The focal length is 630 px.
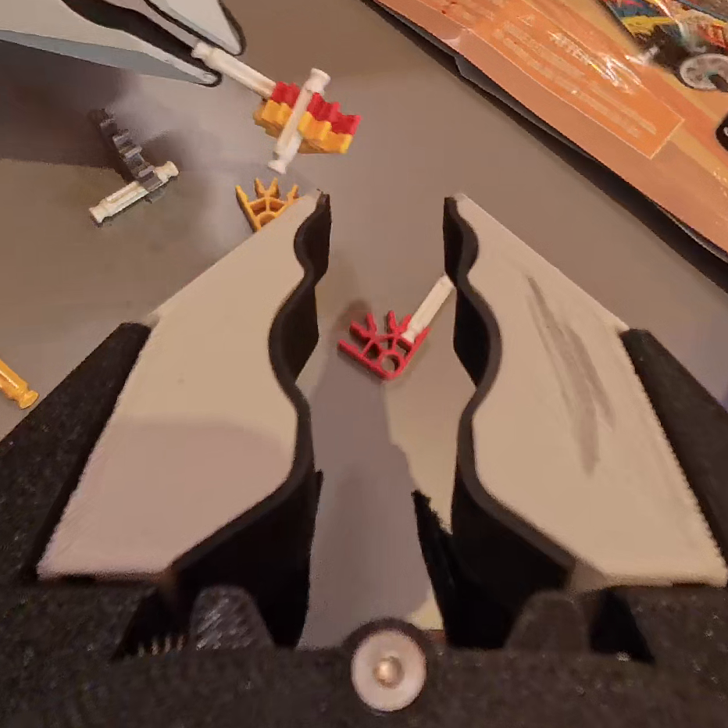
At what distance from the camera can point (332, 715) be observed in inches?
2.12

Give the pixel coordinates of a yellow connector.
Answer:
[264, 204]

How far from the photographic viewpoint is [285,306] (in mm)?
99

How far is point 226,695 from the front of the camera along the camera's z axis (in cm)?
5.5

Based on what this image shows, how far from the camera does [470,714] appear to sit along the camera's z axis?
0.053m

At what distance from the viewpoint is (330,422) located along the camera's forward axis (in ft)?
0.704

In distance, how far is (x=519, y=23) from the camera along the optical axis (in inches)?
9.81

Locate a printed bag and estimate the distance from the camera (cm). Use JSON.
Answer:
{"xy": [682, 20], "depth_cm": 27.5}

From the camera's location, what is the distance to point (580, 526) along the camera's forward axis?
0.069 m

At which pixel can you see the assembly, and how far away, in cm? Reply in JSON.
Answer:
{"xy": [306, 118], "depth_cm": 17.4}

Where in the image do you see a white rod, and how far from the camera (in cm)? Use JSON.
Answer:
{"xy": [432, 308], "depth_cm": 22.2}

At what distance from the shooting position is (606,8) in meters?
0.267
